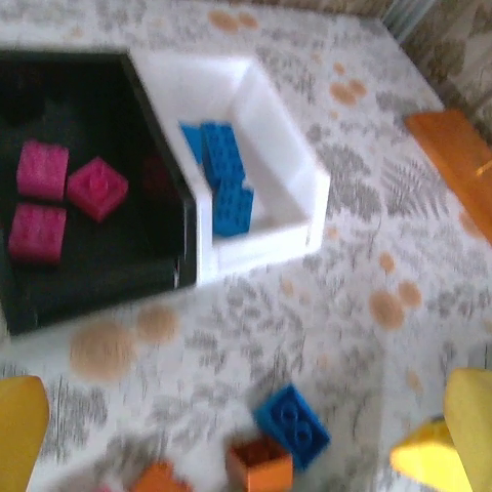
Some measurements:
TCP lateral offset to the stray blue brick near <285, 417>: right by 3.1 cm
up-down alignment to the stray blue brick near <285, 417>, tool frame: down by 15.7 cm
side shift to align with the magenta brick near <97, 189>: left by 10.7 cm
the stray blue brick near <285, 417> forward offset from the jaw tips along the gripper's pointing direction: 12.9 cm
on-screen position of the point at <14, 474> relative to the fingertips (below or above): below
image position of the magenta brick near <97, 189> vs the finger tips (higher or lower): higher
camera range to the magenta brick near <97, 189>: 29.9 cm
